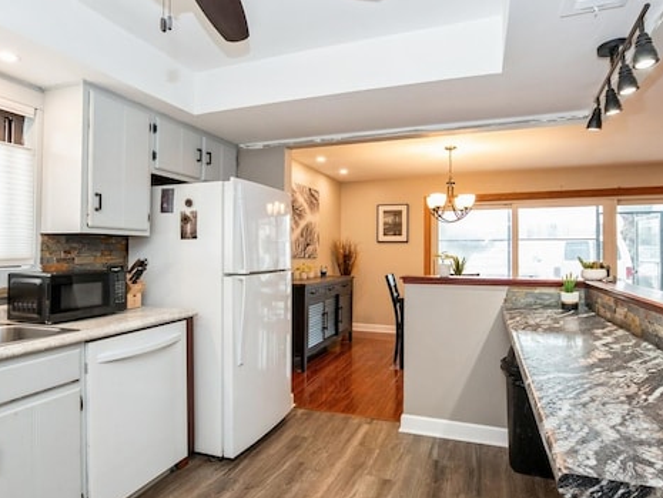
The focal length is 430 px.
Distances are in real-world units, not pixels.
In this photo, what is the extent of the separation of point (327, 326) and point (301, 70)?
3.32 metres

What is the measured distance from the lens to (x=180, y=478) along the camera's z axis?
2.48 metres

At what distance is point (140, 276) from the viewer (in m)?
2.85

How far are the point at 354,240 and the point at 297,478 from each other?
14.8 ft

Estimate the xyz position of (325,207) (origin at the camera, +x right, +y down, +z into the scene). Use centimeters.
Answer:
(-8, -61, 620)

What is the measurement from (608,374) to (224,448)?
85.0 inches

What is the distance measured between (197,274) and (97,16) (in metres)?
1.52

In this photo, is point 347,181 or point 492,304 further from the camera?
point 347,181

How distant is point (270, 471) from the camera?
2570 mm

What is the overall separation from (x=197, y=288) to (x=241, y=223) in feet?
1.66

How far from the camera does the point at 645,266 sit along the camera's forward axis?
18.1 feet

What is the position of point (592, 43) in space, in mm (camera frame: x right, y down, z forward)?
(1173, -925, 1900)

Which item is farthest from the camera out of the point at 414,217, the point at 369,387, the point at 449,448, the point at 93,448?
the point at 414,217

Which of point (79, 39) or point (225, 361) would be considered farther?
point (225, 361)

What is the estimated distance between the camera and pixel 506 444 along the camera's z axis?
2.92m

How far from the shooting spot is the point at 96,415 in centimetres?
201

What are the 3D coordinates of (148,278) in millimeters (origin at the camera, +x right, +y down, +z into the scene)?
(-1230, 198, 2880)

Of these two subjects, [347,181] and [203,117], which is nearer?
[203,117]

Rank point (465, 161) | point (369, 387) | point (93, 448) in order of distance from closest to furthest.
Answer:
point (93, 448) < point (369, 387) < point (465, 161)

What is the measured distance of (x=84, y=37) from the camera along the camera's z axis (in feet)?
6.92

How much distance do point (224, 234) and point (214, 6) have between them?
4.58ft

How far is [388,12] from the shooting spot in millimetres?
2118

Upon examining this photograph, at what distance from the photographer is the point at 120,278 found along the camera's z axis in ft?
8.18
